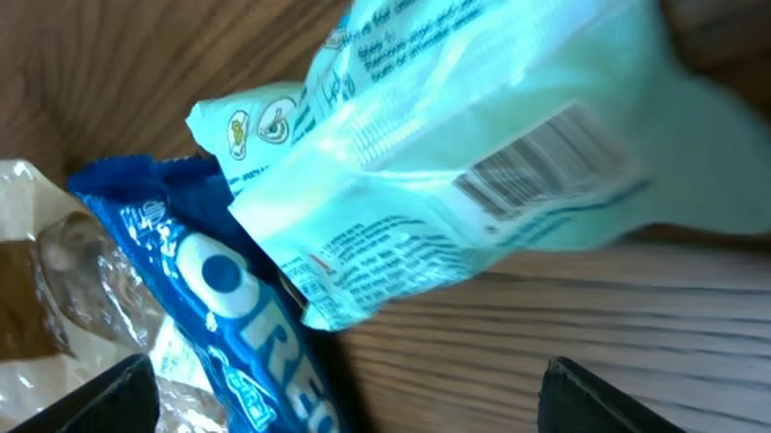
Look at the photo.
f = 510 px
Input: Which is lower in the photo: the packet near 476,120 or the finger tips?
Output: the finger tips
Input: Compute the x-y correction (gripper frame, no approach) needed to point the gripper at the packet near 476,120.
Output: 2.1 centimetres to the right; 4.8 centimetres up
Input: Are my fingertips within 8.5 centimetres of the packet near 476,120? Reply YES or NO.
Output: YES
